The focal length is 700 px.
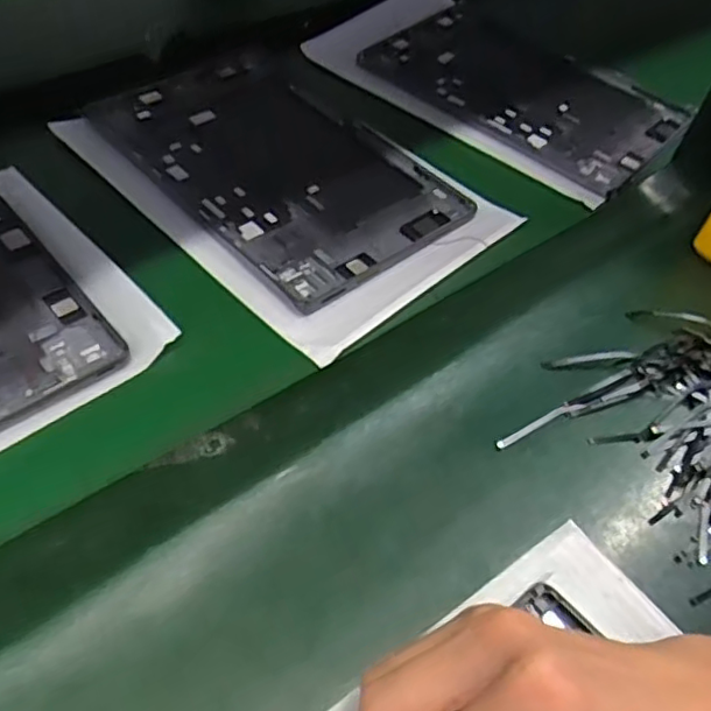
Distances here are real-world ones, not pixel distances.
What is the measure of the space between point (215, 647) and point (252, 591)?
0.091ft

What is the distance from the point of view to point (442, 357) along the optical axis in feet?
1.337

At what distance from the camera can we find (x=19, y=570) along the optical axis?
11.48 inches

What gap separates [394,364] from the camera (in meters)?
0.401

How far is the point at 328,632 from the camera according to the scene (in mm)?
301

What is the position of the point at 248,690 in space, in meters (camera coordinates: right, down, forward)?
(-0.044, 0.139, 0.283)

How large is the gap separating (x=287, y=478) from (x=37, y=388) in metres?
0.141

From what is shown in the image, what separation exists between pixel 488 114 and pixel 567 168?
0.084 m

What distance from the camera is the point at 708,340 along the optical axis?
0.441 metres

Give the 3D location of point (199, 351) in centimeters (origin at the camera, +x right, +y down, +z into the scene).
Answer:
(-8.8, -0.2, 39.0)

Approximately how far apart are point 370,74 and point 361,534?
16.98 inches

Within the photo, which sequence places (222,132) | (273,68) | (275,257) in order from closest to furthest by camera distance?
(275,257) → (222,132) → (273,68)

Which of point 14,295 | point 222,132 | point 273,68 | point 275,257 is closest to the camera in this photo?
point 14,295

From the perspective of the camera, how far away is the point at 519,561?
0.332 meters

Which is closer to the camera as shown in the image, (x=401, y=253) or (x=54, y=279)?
(x=54, y=279)

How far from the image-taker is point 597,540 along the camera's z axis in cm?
35.1

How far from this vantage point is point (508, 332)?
425 millimetres

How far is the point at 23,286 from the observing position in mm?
403

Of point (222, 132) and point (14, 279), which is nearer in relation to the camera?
point (14, 279)

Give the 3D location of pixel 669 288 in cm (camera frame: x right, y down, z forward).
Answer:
(21.4, -4.5, 48.4)

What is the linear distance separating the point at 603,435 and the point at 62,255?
1.091 ft

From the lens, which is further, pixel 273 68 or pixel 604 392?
pixel 273 68

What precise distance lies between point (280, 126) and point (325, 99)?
0.179 feet
